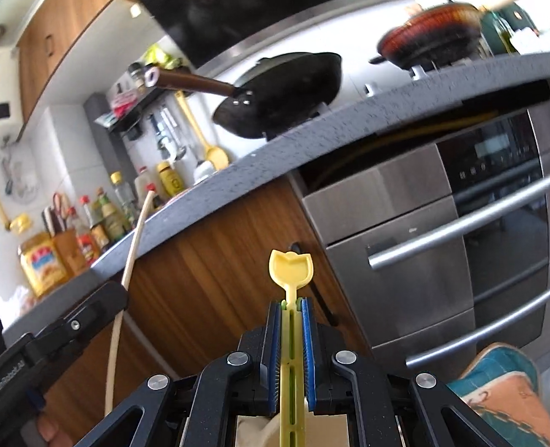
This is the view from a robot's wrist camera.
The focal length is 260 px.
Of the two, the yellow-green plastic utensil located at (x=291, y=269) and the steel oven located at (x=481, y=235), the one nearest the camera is the yellow-green plastic utensil.
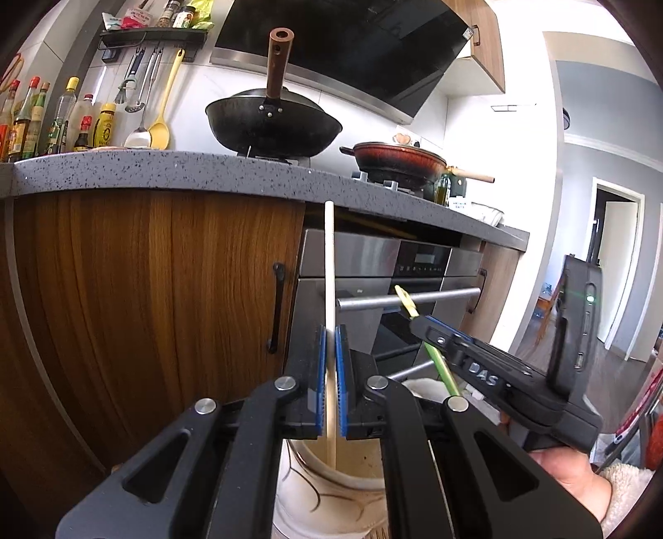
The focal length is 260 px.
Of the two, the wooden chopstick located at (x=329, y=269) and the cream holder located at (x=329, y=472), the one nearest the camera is the cream holder.
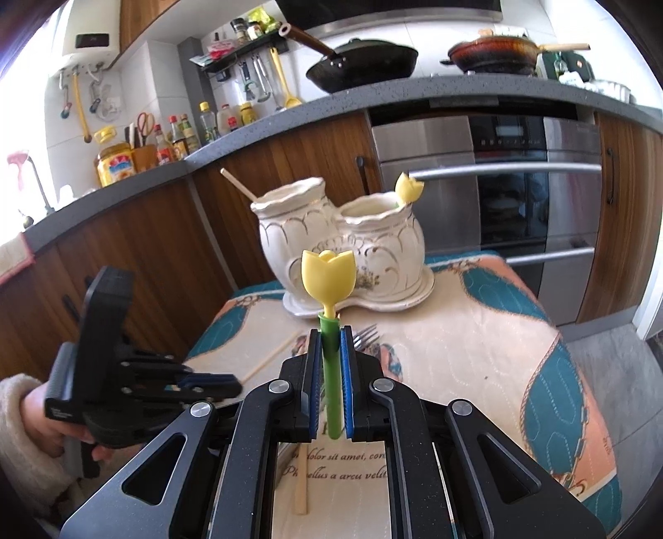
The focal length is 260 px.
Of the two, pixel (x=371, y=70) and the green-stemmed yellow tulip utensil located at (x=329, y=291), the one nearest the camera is the green-stemmed yellow tulip utensil located at (x=329, y=291).
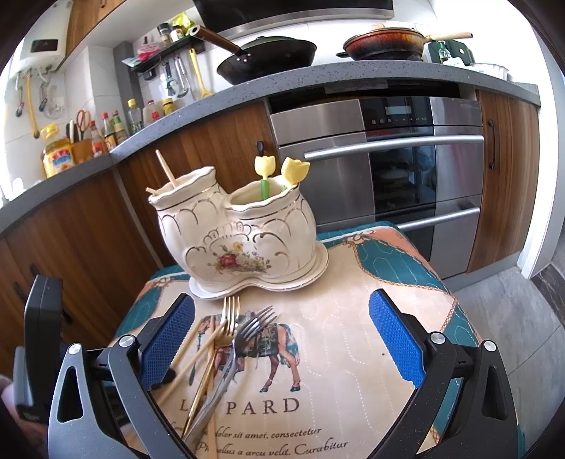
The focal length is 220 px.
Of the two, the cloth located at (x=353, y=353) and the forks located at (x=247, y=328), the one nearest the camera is the cloth.
